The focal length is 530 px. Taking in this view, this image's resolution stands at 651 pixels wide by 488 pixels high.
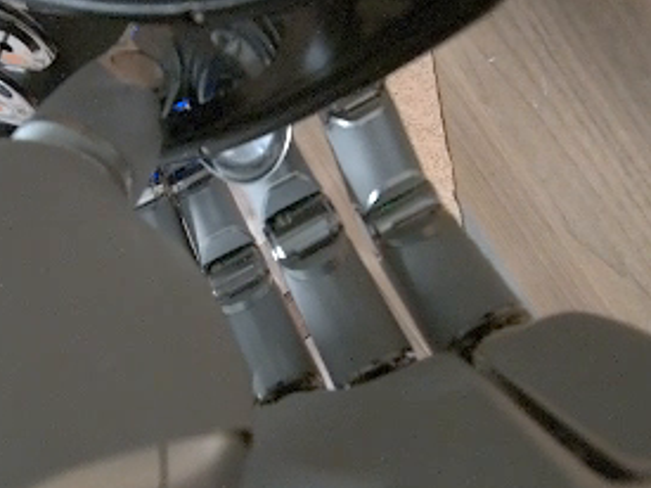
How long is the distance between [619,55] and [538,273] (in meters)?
0.14

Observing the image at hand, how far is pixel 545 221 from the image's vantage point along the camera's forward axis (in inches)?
10.42

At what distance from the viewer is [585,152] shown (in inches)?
8.47

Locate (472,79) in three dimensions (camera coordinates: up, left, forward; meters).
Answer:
(0.061, -0.056, 0.238)

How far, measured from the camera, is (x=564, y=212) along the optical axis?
248 mm

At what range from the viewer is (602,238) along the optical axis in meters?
0.24

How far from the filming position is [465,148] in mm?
278

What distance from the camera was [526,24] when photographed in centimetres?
19.7

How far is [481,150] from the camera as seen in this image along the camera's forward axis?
0.874ft

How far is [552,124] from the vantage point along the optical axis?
220mm

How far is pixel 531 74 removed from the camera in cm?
21.1

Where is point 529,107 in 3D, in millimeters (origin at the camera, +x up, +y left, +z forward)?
(46, -72, 223)

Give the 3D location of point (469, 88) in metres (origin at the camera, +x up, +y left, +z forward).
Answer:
(0.059, -0.057, 0.245)
